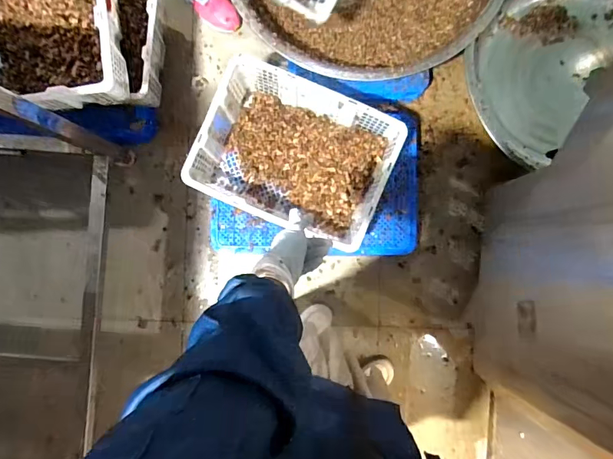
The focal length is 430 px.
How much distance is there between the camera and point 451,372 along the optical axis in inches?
51.22

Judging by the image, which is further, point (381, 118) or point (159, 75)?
point (159, 75)

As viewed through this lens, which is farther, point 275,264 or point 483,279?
point 483,279

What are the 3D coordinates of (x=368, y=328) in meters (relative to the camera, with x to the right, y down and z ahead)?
(0.186, 0.297, 1.285)

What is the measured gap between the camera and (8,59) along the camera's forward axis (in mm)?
1016

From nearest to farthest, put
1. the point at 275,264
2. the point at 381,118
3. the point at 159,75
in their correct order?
the point at 275,264
the point at 381,118
the point at 159,75

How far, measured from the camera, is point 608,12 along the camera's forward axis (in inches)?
50.34

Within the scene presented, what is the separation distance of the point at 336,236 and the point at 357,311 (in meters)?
0.267

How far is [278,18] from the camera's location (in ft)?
3.763

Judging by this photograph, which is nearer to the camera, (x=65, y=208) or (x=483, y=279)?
(x=483, y=279)

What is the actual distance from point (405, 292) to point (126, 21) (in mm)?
1079

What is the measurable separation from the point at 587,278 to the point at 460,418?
0.723 metres

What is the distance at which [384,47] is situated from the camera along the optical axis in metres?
1.181

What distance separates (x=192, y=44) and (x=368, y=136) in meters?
0.614

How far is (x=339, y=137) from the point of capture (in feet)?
3.766

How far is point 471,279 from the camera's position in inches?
50.47

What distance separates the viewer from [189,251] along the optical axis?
1305mm

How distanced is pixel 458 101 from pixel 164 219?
0.966 meters

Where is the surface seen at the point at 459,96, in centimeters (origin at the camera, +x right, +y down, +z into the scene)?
(46.7, -40.6, 130.3)

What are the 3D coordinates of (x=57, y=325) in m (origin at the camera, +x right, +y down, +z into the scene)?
(-0.763, 0.296, 1.314)

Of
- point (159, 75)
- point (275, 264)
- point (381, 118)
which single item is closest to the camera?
point (275, 264)

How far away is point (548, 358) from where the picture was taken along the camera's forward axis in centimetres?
82.1

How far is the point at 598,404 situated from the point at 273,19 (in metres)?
1.100
